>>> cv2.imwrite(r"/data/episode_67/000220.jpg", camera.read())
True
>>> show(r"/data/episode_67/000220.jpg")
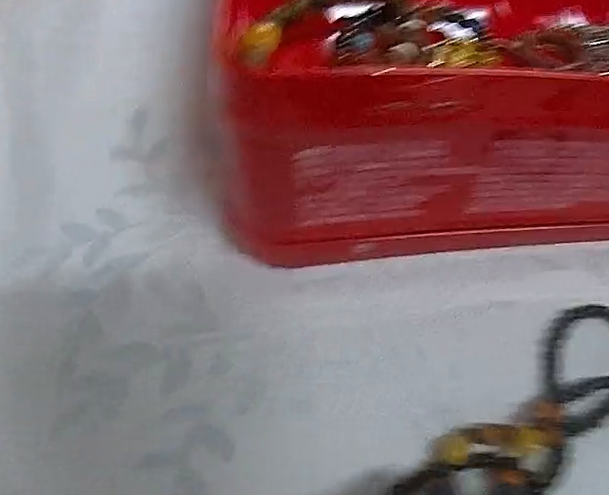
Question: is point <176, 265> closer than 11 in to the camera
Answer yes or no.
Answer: Yes.

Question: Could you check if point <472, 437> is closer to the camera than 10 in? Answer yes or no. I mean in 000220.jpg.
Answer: Yes.

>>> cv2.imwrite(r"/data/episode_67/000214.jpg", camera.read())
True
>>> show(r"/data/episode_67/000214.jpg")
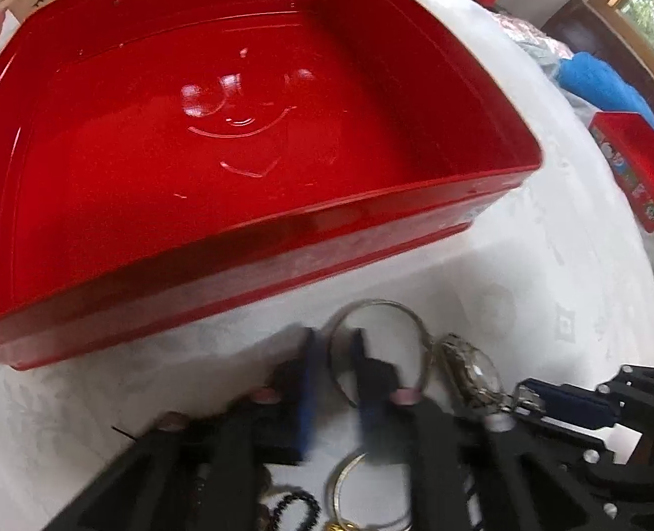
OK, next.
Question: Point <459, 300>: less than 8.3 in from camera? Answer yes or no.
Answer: Yes.

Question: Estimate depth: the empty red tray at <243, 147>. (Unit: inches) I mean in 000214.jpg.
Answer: 5.6

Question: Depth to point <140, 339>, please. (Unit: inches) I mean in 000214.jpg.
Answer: 4.2

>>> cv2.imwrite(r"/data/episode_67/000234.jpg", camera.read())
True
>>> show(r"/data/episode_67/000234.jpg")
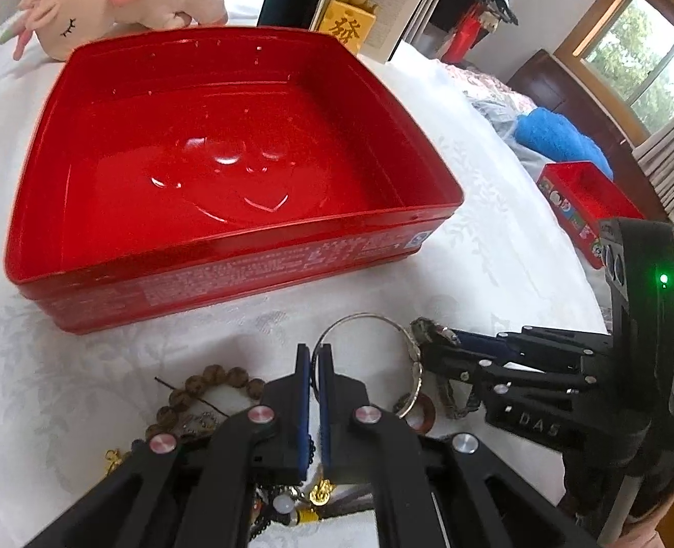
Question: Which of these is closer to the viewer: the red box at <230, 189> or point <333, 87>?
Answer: red box at <230, 189>

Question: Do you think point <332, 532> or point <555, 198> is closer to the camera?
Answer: point <332, 532>

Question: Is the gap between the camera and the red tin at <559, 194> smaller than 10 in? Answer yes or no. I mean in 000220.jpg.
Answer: Yes.

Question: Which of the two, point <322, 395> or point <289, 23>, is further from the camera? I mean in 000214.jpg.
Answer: point <289, 23>

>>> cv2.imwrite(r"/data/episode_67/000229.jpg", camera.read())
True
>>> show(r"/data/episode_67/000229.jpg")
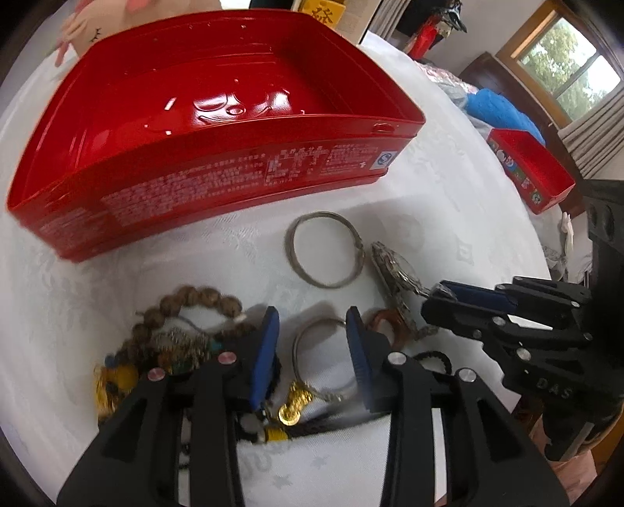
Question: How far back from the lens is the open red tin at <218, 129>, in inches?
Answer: 3.0

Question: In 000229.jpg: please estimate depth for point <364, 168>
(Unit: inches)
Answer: 6.0

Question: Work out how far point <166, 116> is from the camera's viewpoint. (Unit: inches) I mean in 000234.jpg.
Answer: 8.5

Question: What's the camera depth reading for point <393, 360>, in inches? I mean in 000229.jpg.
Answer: 2.9

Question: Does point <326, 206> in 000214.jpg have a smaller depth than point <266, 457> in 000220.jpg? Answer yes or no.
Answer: Yes.

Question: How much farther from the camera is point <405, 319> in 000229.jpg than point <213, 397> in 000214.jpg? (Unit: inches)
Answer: 1.5

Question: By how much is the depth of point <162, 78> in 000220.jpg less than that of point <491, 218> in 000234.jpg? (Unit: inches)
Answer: 3.9

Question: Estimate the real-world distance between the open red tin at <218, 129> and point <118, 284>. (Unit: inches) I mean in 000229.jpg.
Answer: 4.0

